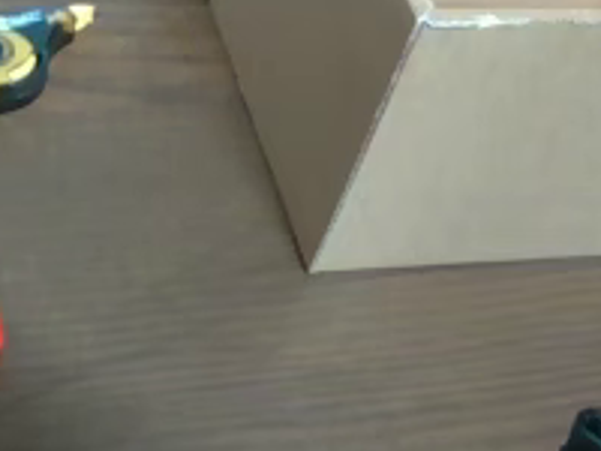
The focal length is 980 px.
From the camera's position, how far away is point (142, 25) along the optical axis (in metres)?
0.362

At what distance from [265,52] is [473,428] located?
0.133 meters

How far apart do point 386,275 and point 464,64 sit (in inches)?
3.35

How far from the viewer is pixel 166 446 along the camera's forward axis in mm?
254

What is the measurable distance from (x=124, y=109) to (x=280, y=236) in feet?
0.229

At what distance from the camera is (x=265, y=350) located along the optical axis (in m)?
0.281

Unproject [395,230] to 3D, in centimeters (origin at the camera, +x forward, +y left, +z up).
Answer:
(29.9, -2.6, -0.1)

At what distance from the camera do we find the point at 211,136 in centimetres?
33.2

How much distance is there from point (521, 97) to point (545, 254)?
8.1 centimetres

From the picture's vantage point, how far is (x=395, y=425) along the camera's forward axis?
27.9cm

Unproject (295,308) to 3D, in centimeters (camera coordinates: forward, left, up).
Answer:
(29.5, 0.3, -2.4)

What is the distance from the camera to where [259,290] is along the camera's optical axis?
0.295 m

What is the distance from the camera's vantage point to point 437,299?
1.023 feet

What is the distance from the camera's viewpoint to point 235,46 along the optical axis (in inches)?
13.96

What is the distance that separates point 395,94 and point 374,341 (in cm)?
7.9

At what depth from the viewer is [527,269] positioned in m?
0.331

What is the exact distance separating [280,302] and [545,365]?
3.06 inches

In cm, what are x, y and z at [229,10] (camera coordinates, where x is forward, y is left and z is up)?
(35.9, 2.6, 8.0)
